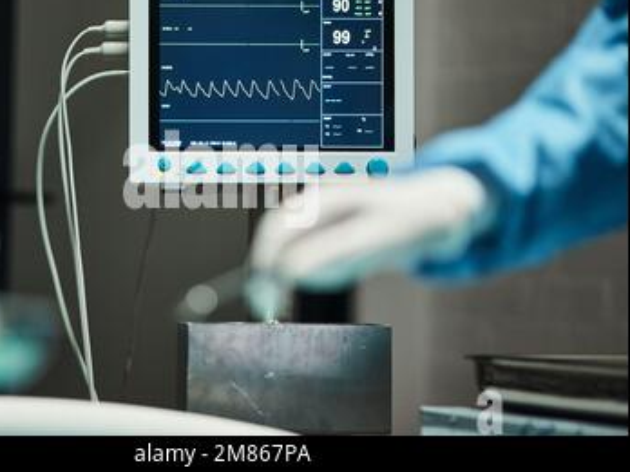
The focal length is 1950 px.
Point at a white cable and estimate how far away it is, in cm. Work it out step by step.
Location: (73, 178)
Endpoints: (87, 29), (91, 395)
Span in pixels = √((91 − 87)² + (395 − 29)²) = 366 px
Real span ≈ 42.5 cm
Depth = focal length × real span / span in pixels = 1950 × 42.5 / 366 = 226.4 cm
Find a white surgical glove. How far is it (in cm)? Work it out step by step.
Location: (362, 234)
Endpoints: (252, 270), (487, 194)
Span in pixels = √((487 − 252)² + (270 − 194)²) = 247 px
Real span ≈ 16.9 cm
Depth = focal length × real span / span in pixels = 1950 × 16.9 / 247 = 133.4 cm
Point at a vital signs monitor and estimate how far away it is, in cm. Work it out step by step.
Location: (270, 64)
Endpoints: (133, 75), (411, 56)
Span in pixels = √((411 − 133)² + (75 − 56)²) = 279 px
Real span ≈ 30.9 cm
Depth = focal length × real span / span in pixels = 1950 × 30.9 / 279 = 216.0 cm
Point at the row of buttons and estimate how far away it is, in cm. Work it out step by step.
Location: (281, 169)
Endpoints: (158, 169), (388, 169)
Span in pixels = 388 − 158 = 230 px
Real span ≈ 25.5 cm
Depth = focal length × real span / span in pixels = 1950 × 25.5 / 230 = 216.2 cm
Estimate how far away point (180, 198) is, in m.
2.181
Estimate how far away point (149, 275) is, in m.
2.232
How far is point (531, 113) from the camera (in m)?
1.362
